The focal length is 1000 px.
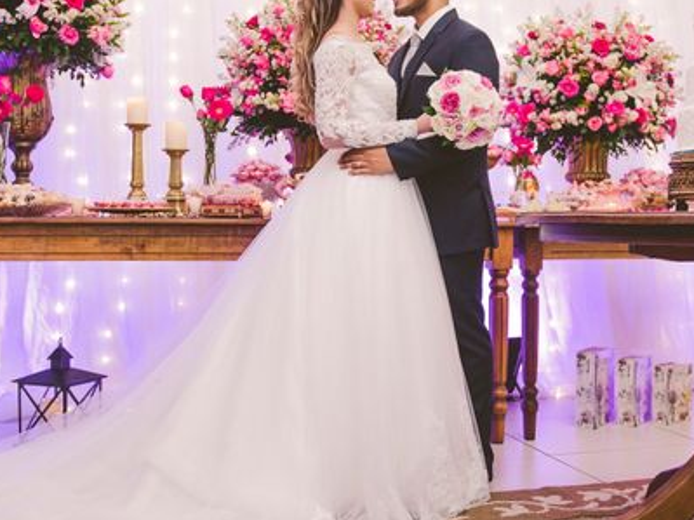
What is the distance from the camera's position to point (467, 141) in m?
3.16

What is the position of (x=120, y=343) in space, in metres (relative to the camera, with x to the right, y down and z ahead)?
(-1.12, 0.41, 4.98)

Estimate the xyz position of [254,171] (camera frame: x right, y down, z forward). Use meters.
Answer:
(-0.40, -0.39, 4.34)

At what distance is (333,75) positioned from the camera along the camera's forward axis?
10.6 feet

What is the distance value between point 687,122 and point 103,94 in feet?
9.97

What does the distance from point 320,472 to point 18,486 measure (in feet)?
2.81

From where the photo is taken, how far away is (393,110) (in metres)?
3.36

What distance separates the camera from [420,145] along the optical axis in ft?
10.6

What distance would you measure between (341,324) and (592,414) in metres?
2.02

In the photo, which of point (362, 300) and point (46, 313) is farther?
point (46, 313)

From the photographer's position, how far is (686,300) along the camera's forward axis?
575 cm

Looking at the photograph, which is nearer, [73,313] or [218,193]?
[218,193]

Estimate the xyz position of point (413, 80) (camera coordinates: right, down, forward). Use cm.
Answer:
(23, -62, 344)

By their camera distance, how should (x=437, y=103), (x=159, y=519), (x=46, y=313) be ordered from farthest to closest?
(x=46, y=313), (x=437, y=103), (x=159, y=519)

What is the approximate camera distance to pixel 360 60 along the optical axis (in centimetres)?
325

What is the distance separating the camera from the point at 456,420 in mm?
3094

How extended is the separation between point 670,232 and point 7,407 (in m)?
3.40

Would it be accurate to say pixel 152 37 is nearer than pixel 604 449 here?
No

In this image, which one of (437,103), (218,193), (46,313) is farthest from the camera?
(46,313)

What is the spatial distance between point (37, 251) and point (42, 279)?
3.79ft

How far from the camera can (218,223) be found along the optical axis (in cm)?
391

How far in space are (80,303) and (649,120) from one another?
2857 millimetres

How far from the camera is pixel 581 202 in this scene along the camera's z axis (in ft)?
14.5
